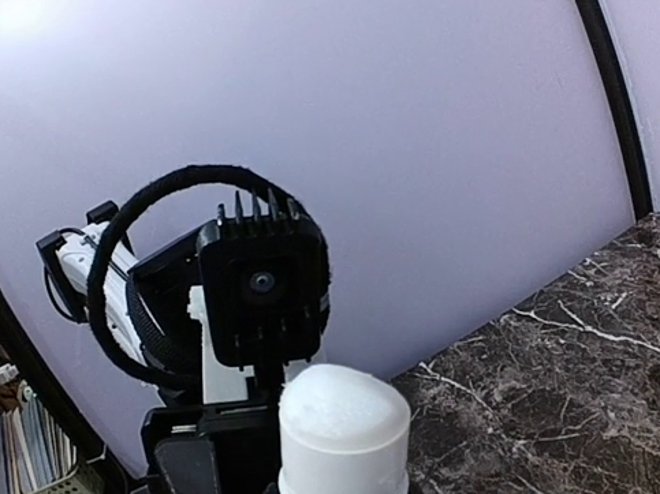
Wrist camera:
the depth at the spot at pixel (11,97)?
approximately 19.0 inches

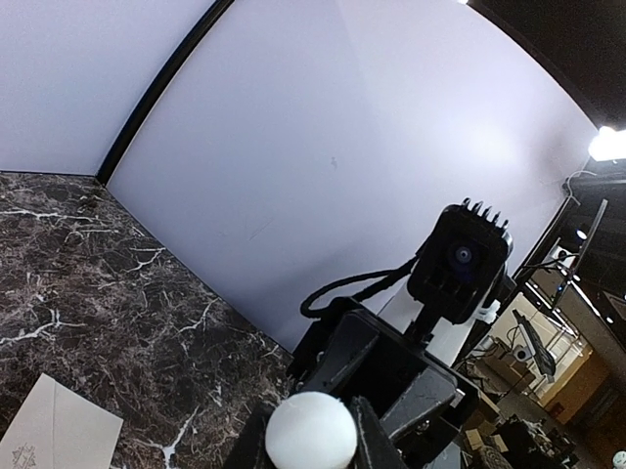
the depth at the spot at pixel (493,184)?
approximately 26.8 inches

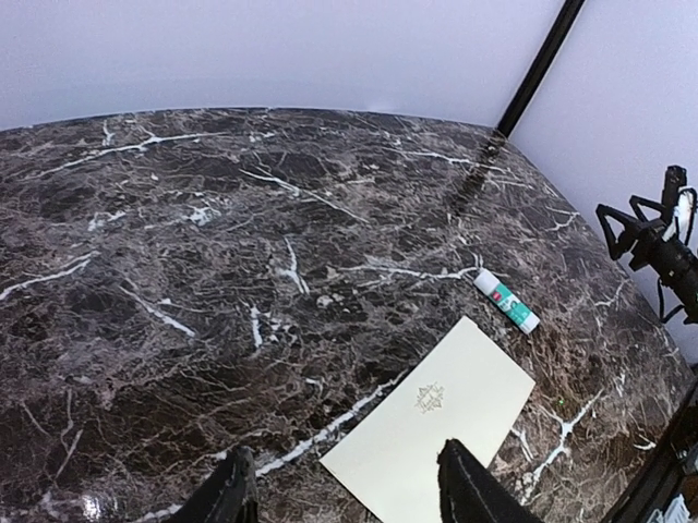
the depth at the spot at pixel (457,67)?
approximately 26.7 inches

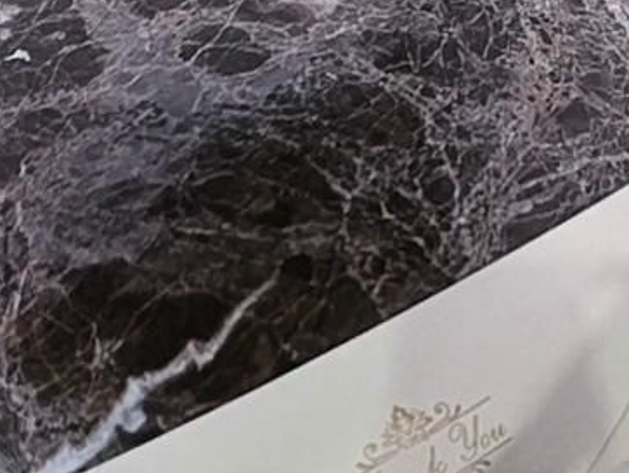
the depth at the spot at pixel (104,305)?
approximately 4.2 inches

